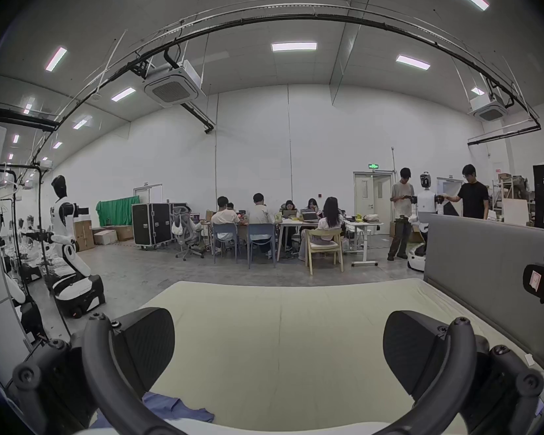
Input: Along the viewing direction, how far away is the spot at pixel column 335, row 139?
(a) 19.6 m (b) 5.7 m (c) 8.7 m (d) 13.0 m
Output: b
Input: How far back from the spot at pixel column 170, row 98 is the spot at pixel column 315, row 172 along the optical axis?
(a) 3.0 m (b) 1.6 m
Output: a
Input: Check which of the spot at pixel column 196, row 79 and the spot at pixel column 342, row 146 is farther from the camera.
(a) the spot at pixel column 342, row 146 (b) the spot at pixel column 196, row 79
Output: a
Input: distance camera the spot at pixel column 397, row 289
(a) 1.0 m (b) 0.5 m
Output: a
Input: What distance separates the spot at pixel column 167, row 224 from the camera?
(a) 18.9 m (b) 2.8 m (c) 10.0 m (d) 5.2 m
Output: d
Input: I'm wondering how far the spot at pixel column 167, row 224 is from the spot at pixel column 397, row 289.
(a) 40.5 m (b) 5.9 m (c) 11.2 m (d) 21.3 m
Output: b
